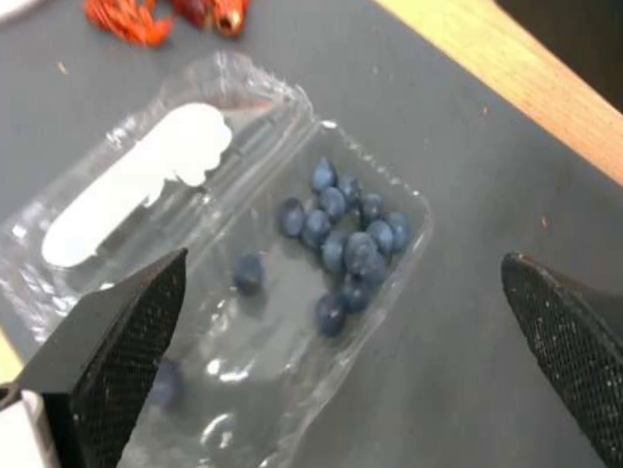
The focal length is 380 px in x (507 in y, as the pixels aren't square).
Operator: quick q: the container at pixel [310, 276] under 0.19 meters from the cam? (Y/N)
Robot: N.
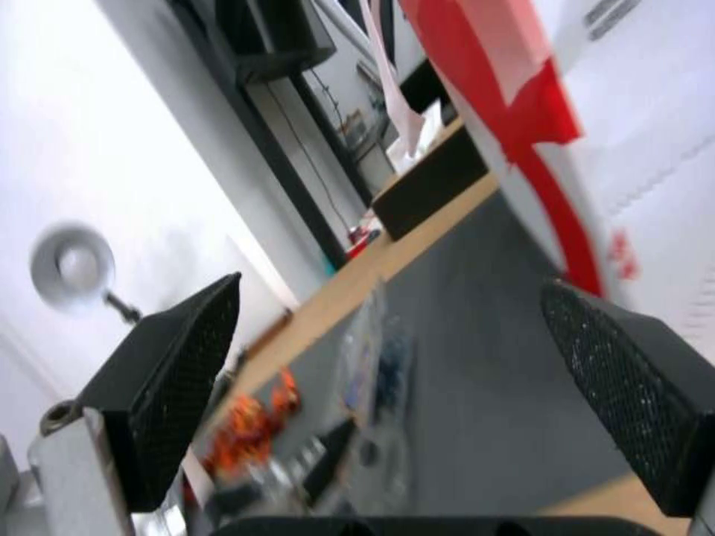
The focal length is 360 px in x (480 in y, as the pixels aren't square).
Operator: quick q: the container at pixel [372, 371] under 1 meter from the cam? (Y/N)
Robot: Y.
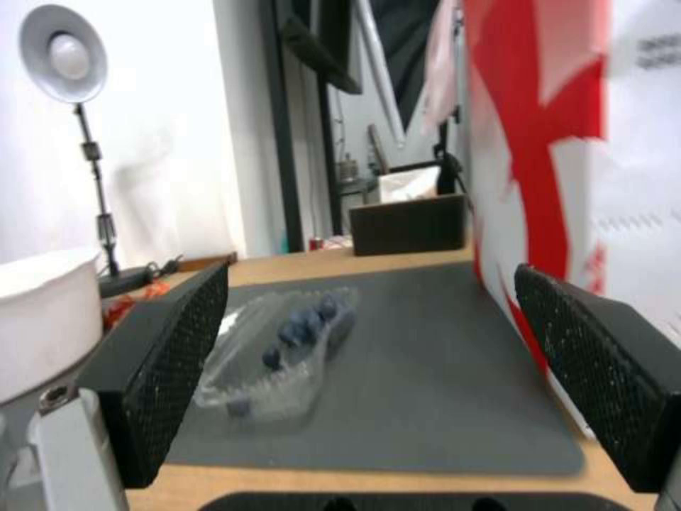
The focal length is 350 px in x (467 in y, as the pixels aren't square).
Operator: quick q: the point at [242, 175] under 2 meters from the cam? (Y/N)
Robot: Y.
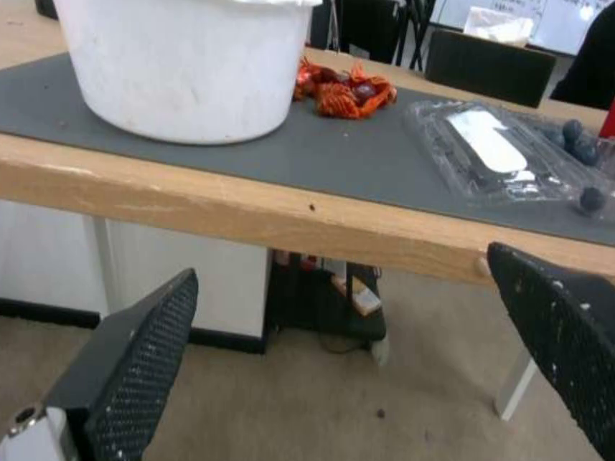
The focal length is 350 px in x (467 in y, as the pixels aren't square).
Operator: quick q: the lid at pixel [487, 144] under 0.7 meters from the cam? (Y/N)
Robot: Y.
